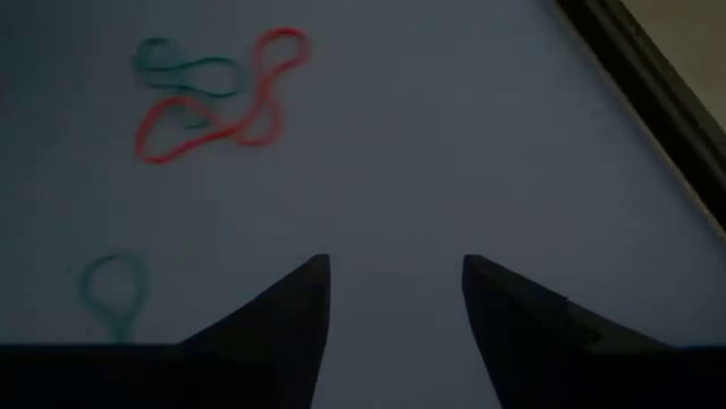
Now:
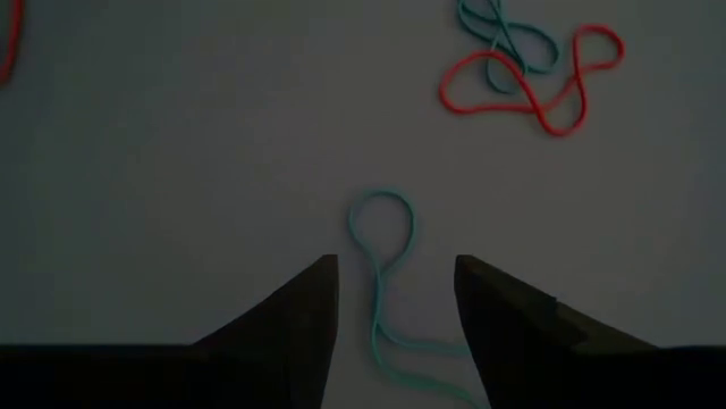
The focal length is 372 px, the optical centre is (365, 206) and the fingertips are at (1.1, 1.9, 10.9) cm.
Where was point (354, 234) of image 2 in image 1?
[92, 298]
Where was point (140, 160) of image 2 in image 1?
out of view
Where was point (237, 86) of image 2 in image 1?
out of view
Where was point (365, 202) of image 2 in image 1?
[96, 269]
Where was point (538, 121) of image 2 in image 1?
[236, 140]
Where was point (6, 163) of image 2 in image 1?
out of view
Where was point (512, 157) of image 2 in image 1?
[218, 180]
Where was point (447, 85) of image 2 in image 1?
[144, 141]
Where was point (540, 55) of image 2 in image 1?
[226, 78]
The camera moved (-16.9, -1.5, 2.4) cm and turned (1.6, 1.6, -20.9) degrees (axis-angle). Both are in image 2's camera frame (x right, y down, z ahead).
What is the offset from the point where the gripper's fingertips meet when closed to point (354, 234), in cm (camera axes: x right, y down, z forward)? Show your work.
Same point in image 1: (92, 298)
Lens distortion: small
With the camera's turn undone = (92, 298) rotated by (-1.6, -1.6, 20.9) degrees = (58, 203)
Disparity in x = 58 - 354 = -296 px
Pixels from centre = 58 - 365 = -307 px
Depth = (focal length * move right - pixels from centre * move ahead) / disparity = (372 * (-16.9) - (-307) * 2.4) / (-296) = (-6286.8 - (-736.8)) / (-296) = -5550 / (-296) = 18.8 cm
Right of the camera = (x - centre x) * depth / focal length = (354 - 365) * 18.8 / 372 = -0.6 cm
Down from the camera = (y - centre y) * depth / focal length = (234 - 206) * 18.8 / 372 = 1.4 cm
Offset = (right, down, depth) - fingertips = (-0.6, 1.4, 18.8) - (1.1, 1.9, 10.9) = (-1.7, -0.5, 7.9) cm
Between the fingers? no
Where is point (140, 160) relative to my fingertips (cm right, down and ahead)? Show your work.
Same point in image 1: out of view, so can't triangulate
Estimated depth: about 17.1 cm
Right of the camera: about -10.5 cm
Down from the camera: about -2.1 cm
Offset = (right, down, depth) - fingertips = (-10.5, -2.1, 17.1) - (1.1, 1.9, 10.9) = (-11.6, -4.0, 6.2) cm
Between the fingers? no
